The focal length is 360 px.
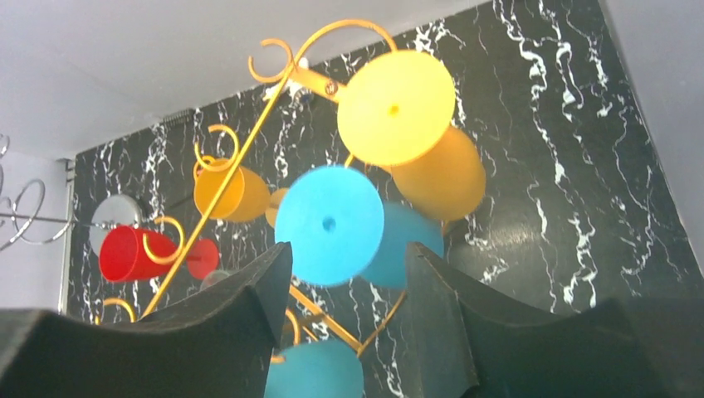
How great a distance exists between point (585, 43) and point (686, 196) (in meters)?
0.245

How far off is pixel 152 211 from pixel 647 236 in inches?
32.98

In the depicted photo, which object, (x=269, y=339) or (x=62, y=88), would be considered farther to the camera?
(x=62, y=88)

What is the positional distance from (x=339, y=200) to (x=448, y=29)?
489 millimetres

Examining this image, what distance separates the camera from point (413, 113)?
21.4cm

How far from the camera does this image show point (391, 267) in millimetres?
290

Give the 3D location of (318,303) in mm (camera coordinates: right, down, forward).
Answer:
(-55, 162, 575)

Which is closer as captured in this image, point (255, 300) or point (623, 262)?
point (255, 300)

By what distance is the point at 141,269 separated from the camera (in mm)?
520

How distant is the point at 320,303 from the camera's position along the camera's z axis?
1.884 feet

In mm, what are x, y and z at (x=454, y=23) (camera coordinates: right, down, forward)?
(167, -293, 585)

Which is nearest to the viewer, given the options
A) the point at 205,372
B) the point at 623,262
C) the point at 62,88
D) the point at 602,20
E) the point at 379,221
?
the point at 205,372

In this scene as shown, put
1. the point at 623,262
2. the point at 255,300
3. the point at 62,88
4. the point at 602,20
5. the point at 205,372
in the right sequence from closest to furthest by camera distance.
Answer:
the point at 205,372, the point at 255,300, the point at 623,262, the point at 602,20, the point at 62,88

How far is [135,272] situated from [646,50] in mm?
729

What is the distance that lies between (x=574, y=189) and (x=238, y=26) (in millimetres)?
551

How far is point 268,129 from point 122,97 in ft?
0.974

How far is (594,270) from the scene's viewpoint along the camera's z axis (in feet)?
1.485

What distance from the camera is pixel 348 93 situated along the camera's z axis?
23.5cm

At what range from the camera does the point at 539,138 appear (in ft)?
1.659

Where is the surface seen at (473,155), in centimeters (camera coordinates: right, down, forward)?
(10.6, -4.1, 31.4)

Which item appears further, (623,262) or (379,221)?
(623,262)

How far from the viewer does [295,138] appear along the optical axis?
0.651 meters

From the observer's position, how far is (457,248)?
20.34 inches
